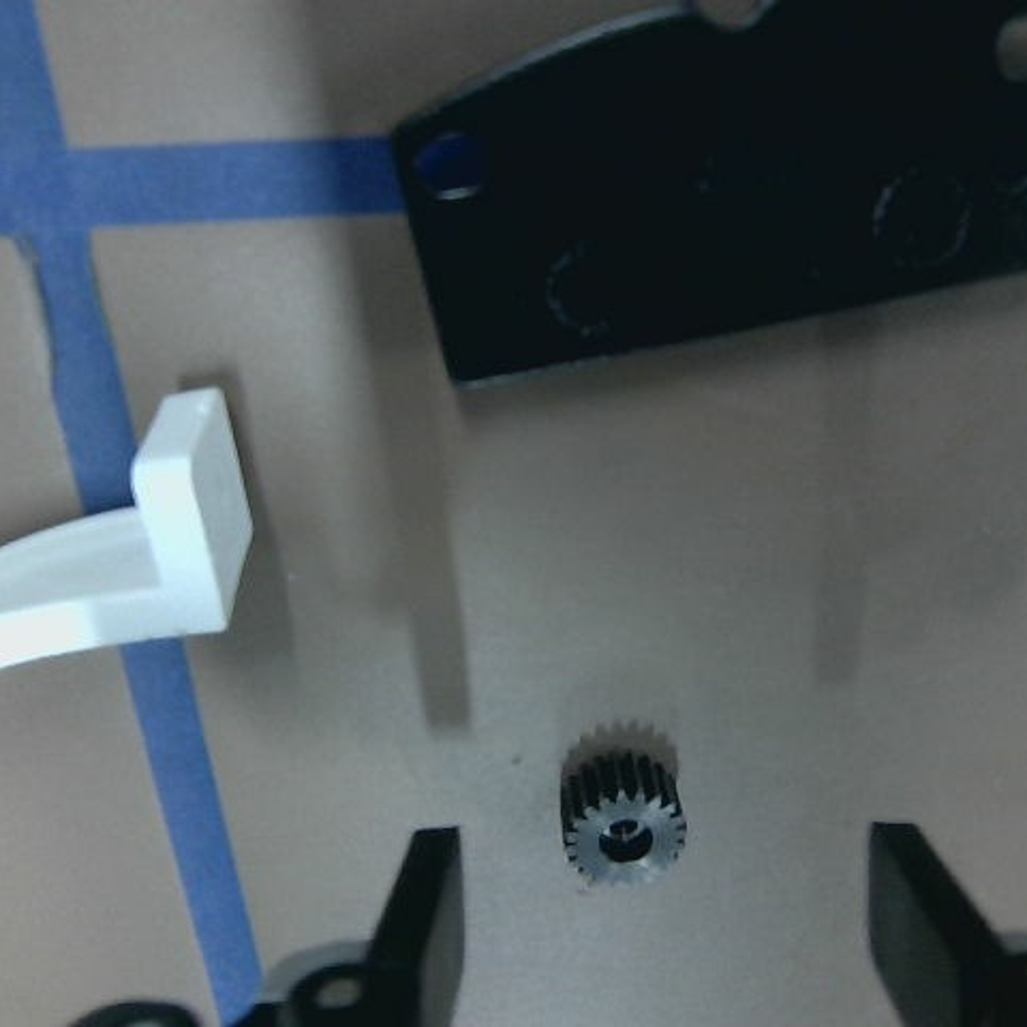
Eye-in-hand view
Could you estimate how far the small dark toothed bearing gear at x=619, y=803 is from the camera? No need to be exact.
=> about 17 centimeters
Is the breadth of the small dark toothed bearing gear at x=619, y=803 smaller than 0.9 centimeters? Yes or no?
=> no
